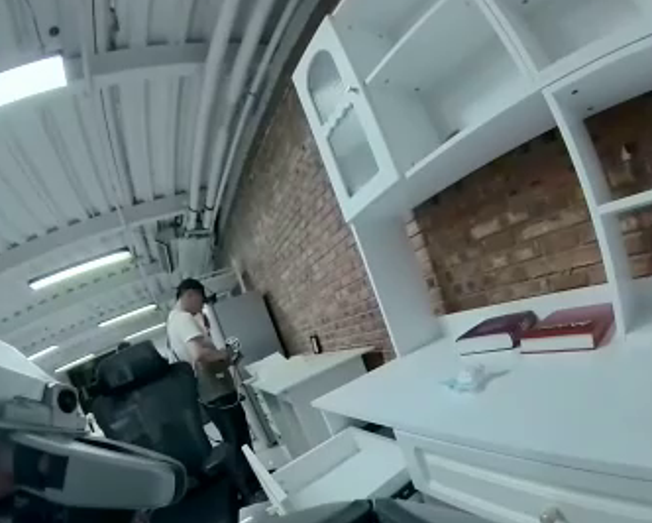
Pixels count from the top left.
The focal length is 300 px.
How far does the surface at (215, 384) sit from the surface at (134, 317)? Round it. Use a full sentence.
The vector from the surface at (134, 317) to the surface at (215, 384) has a length of 339 cm.
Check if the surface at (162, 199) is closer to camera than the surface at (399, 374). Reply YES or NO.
NO
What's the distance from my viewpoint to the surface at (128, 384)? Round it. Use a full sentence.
Seen from the camera, the surface at (128, 384) lies at a depth of 116 cm.
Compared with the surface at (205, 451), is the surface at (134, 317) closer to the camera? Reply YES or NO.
NO
